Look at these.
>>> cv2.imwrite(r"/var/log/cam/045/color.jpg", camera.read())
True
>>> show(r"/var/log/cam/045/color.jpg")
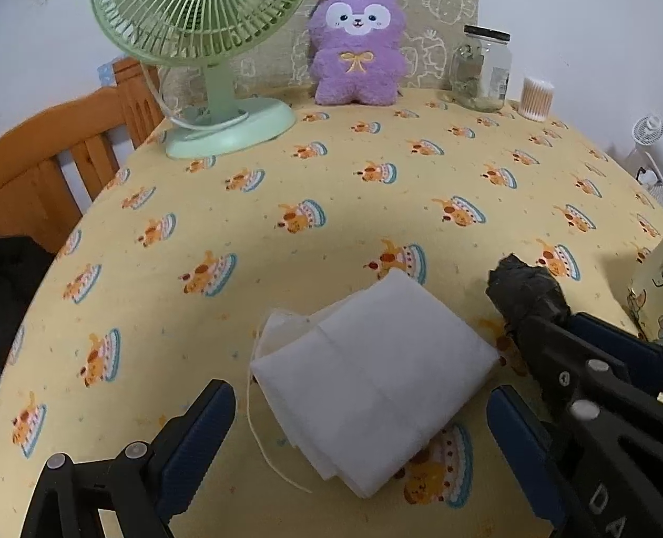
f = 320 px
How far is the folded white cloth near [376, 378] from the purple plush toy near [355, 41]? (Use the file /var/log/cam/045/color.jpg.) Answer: 43.6 centimeters
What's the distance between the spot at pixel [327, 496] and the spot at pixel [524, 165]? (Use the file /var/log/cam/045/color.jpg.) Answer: 34.4 centimeters
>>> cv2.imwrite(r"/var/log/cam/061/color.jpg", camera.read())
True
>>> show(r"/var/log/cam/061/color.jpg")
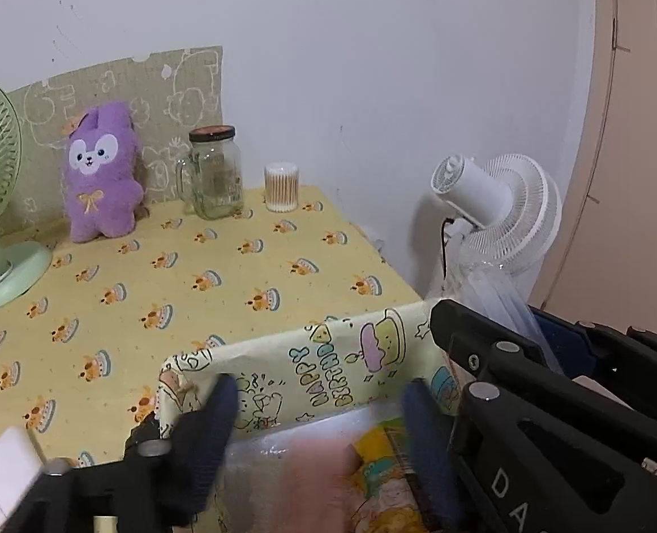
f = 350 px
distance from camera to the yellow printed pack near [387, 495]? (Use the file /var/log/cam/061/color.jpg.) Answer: 15.3 centimeters
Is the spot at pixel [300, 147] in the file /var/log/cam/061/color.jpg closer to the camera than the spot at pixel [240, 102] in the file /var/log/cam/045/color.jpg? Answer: no
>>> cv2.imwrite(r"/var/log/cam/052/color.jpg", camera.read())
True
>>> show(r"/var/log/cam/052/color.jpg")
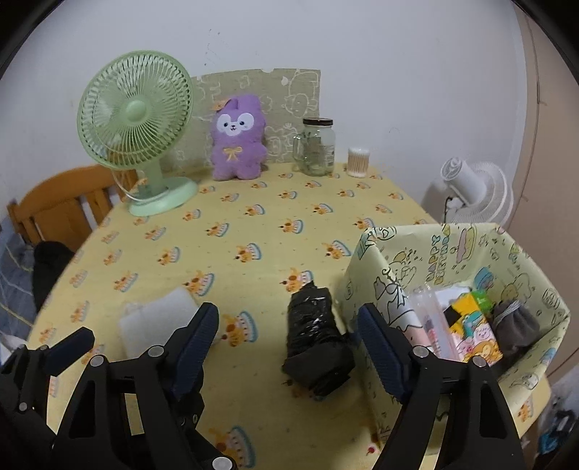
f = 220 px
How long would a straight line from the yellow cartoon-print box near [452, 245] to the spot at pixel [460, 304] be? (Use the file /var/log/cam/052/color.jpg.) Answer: 5.7 centimeters
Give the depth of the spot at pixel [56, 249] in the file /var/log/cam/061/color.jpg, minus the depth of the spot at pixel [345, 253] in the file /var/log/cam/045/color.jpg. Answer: 24.8 centimeters
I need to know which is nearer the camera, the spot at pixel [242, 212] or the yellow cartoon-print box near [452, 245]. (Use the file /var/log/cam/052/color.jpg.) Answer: the yellow cartoon-print box near [452, 245]
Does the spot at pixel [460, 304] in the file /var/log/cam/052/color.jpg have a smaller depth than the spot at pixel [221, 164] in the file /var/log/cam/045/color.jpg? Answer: yes
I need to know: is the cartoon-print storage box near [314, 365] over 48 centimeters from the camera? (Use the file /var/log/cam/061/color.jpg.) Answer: no
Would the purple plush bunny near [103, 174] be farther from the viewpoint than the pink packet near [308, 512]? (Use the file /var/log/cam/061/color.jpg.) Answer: yes
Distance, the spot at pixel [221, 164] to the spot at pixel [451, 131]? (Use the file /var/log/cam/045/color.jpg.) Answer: 26.8 centimeters
